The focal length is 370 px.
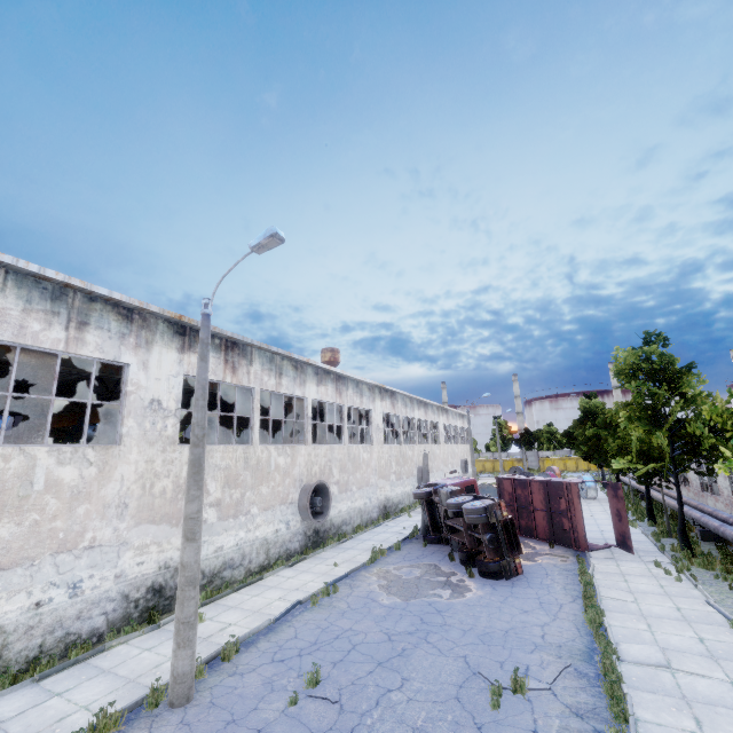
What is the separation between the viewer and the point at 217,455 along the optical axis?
14.6m

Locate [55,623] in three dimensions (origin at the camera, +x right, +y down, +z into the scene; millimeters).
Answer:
(-8020, 6632, 9453)

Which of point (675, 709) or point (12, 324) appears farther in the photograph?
point (12, 324)

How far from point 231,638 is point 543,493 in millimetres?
15851

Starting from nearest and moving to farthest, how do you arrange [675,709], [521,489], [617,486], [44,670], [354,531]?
[675,709] < [44,670] < [617,486] < [521,489] < [354,531]

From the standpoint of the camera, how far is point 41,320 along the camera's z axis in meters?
10.1

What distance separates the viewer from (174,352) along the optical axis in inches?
534

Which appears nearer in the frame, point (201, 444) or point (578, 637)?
point (201, 444)

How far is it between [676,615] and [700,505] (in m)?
14.6

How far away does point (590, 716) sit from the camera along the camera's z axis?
6.80 metres

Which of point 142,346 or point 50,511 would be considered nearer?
point 50,511

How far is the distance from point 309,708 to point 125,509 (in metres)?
7.87

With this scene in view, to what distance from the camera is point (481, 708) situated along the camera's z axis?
712 centimetres

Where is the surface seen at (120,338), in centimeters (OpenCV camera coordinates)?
(-797, -91, 1188)

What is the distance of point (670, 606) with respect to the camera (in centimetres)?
1119

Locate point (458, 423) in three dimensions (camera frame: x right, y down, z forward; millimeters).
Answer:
(13199, 8116, 52469)

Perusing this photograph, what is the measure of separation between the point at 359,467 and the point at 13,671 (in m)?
18.0

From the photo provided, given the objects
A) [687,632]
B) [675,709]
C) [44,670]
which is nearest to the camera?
[675,709]

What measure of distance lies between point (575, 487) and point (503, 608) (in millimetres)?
8521

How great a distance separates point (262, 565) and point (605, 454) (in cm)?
2089

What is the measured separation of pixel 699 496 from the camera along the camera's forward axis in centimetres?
2783

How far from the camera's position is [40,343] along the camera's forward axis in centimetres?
997

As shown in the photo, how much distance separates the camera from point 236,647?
940 centimetres
